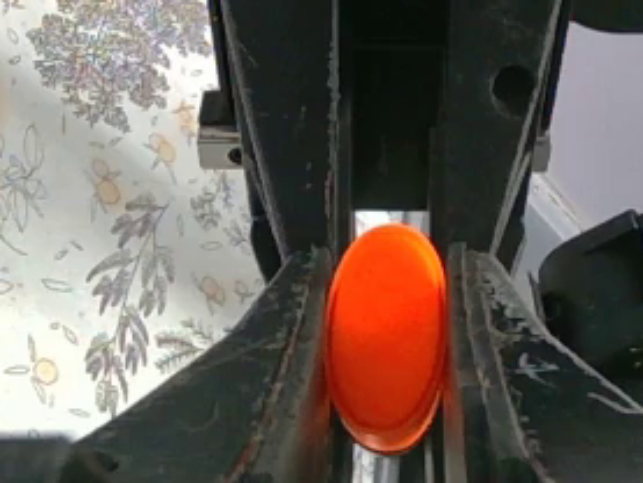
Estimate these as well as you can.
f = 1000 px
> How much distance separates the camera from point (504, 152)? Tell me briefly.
It's roughly 6.6 inches from the lens.
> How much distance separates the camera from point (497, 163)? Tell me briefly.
It's roughly 6.6 inches from the lens.
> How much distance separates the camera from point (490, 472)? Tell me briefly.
It's roughly 2.8 inches from the lens.
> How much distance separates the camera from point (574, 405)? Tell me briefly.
It's roughly 3.4 inches from the lens.
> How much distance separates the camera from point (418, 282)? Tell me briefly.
It's roughly 4.9 inches from the lens.
